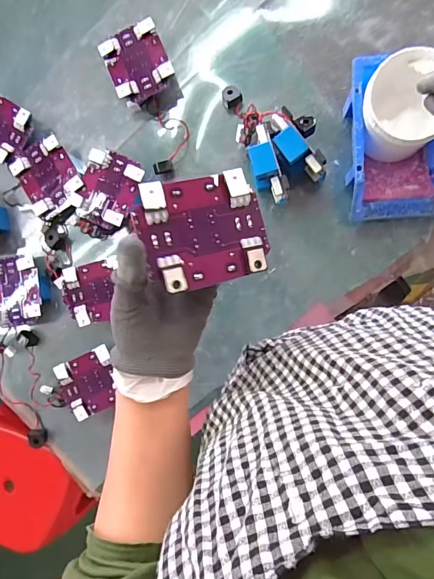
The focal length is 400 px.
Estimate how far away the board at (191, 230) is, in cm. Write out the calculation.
Endpoints: (134, 232), (258, 201)
True size ~ 9.6 cm
Size in the image = sqrt((258 - 134)**2 + (232 - 201)**2) = 128 px
Depth = focal length * true size / size in the image = 400 * 9.6 / 128 = 30.0 cm
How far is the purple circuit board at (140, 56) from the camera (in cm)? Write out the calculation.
Endpoints: (123, 29), (152, 96)
True size ~ 9.9 cm
Size in the image = sqrt((152 - 123)**2 + (96 - 29)**2) = 73 px
Depth = focal length * true size / size in the image = 400 * 9.9 / 73 = 54.2 cm
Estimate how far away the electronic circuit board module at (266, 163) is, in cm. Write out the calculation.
Endpoints: (255, 127), (281, 202)
True size ~ 9.8 cm
Size in the image = sqrt((281 - 255)**2 + (202 - 127)**2) = 79 px
Depth = focal length * true size / size in the image = 400 * 9.8 / 79 = 49.6 cm
